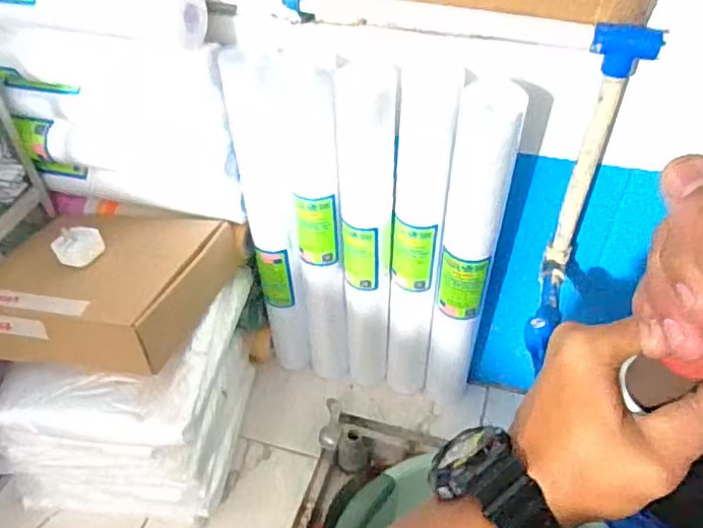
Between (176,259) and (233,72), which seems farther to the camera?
(176,259)

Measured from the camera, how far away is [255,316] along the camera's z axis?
0.88 metres

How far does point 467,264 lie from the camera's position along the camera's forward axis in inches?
26.92

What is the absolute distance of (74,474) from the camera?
28.38 inches

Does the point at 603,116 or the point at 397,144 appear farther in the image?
the point at 397,144

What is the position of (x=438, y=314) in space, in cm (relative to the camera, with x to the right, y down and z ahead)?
(11.3, 6.5, 77.8)

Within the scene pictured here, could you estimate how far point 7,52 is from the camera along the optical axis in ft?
2.23

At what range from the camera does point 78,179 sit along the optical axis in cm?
79.9

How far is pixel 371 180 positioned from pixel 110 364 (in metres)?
0.34

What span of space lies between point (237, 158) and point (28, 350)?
1.034ft

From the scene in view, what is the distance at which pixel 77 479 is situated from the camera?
726 millimetres

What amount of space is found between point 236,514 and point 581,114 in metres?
0.65

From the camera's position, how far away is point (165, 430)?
66.2cm

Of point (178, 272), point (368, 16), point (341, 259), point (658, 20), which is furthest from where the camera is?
point (341, 259)

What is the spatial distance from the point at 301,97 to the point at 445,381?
0.45m

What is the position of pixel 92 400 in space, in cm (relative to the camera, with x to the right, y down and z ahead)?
(-28.7, 15.2, 66.5)

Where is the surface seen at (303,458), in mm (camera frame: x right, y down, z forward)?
(-68, 274, 842)

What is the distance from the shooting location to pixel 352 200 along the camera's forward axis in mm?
691

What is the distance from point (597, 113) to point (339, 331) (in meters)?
0.47

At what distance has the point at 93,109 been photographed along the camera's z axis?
2.330ft

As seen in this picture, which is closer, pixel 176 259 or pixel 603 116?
pixel 603 116

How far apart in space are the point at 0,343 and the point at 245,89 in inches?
15.66

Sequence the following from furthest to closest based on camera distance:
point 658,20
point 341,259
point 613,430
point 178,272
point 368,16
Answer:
point 341,259, point 178,272, point 368,16, point 658,20, point 613,430
